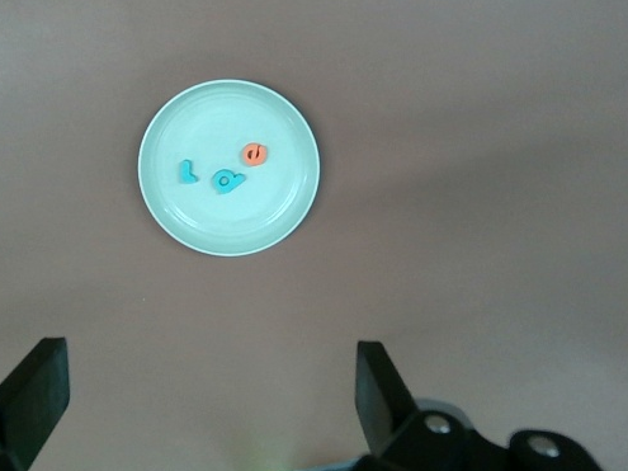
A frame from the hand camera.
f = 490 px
Is the blue plate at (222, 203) less than 200mm away from the gripper tips or not?

Nope

